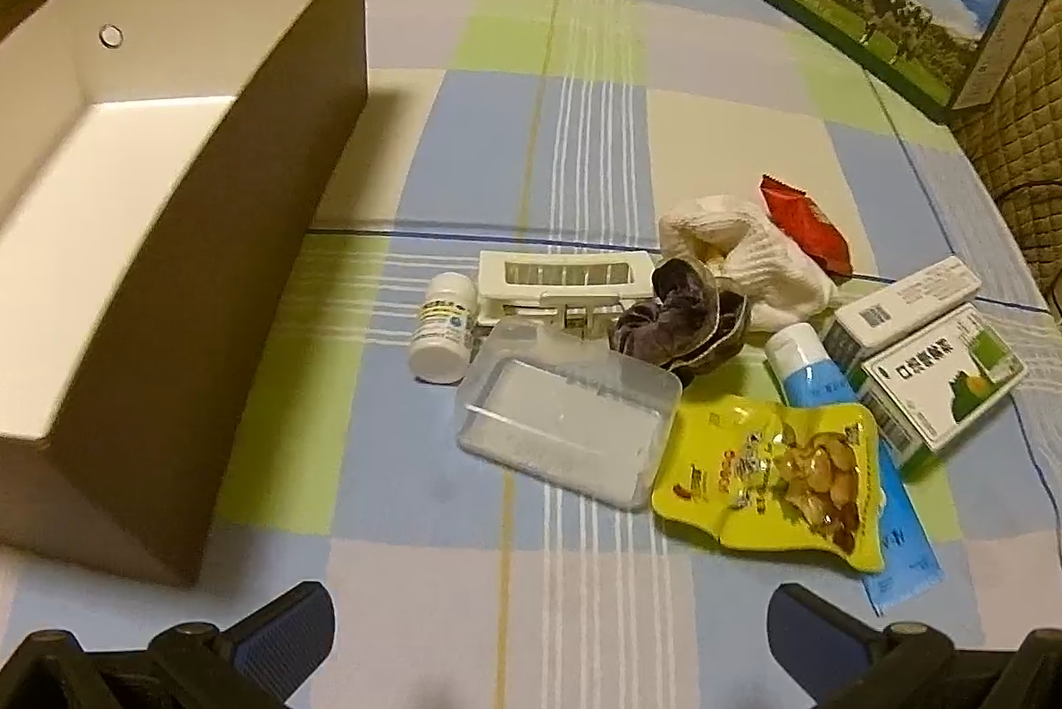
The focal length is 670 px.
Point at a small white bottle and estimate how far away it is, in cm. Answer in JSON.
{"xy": [441, 345], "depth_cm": 27.8}
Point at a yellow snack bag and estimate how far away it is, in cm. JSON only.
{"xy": [764, 475], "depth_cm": 26.9}
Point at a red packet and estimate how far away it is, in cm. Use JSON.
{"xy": [793, 212], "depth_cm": 34.7}
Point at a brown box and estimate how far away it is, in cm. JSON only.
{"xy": [79, 237], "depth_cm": 31.2}
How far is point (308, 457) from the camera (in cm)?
26.6
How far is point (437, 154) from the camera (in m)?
0.37
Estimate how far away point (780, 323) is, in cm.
31.4
